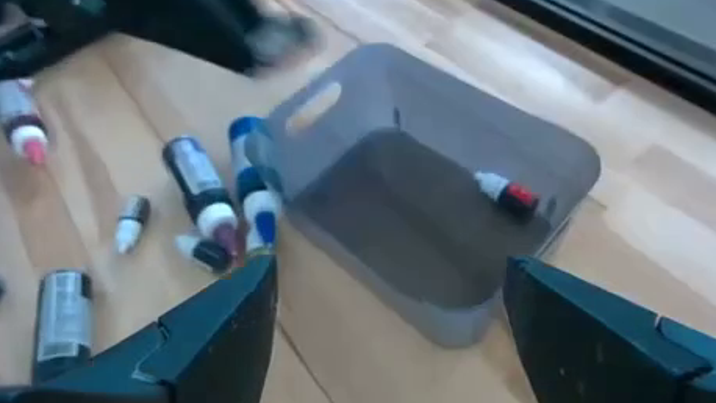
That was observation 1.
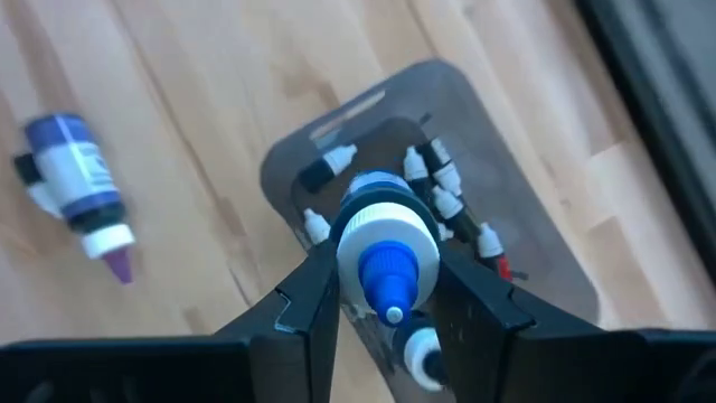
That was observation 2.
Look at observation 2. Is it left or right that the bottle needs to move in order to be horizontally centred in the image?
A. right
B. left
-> A. right
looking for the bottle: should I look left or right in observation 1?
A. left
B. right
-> A. left
